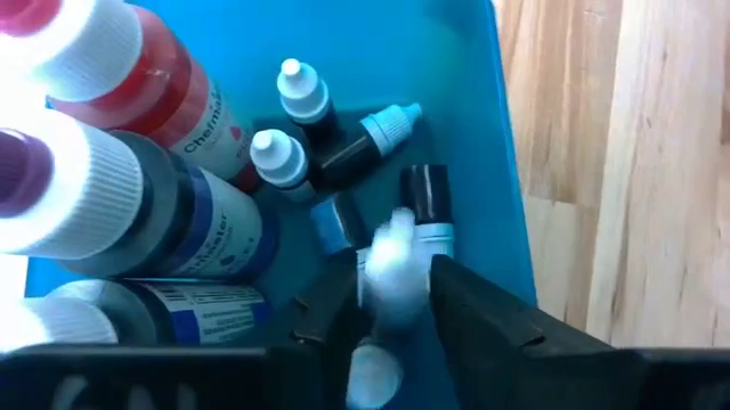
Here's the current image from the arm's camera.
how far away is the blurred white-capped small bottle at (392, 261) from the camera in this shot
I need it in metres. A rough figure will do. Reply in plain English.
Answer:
The z-distance from the camera to the blurred white-capped small bottle at (392, 261) is 0.11 meters.
